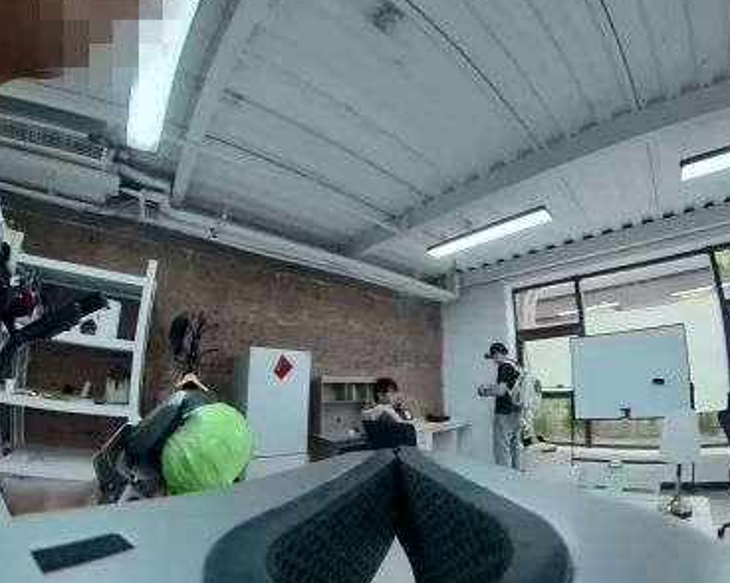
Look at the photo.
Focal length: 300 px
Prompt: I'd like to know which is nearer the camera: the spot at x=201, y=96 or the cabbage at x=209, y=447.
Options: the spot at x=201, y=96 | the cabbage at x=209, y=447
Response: the cabbage at x=209, y=447

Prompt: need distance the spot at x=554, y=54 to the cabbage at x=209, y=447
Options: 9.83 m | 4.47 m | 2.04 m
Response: 2.04 m

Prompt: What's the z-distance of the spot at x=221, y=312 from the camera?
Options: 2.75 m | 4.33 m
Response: 2.75 m

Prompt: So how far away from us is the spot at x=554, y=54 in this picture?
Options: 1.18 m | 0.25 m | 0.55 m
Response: 1.18 m

